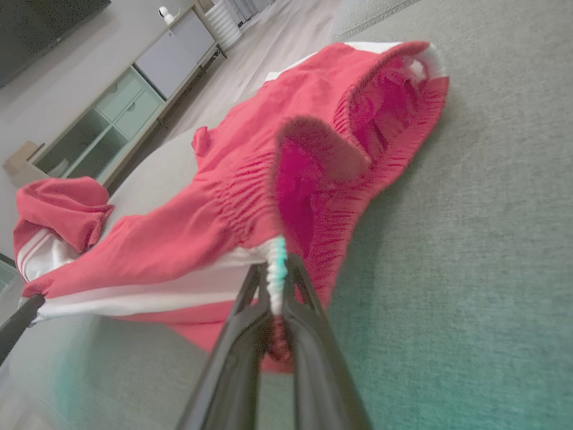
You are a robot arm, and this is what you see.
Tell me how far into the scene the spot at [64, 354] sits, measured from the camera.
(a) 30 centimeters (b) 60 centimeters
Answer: (a) 30 centimeters
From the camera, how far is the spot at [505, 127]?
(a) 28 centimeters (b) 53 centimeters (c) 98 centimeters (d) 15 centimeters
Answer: (d) 15 centimeters
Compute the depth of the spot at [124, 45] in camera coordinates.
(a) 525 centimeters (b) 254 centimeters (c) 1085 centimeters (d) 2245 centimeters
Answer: (b) 254 centimeters
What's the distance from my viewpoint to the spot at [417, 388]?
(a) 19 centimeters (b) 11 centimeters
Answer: (b) 11 centimeters
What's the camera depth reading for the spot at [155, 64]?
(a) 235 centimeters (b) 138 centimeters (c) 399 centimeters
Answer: (a) 235 centimeters
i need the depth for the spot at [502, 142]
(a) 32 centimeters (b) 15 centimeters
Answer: (b) 15 centimeters
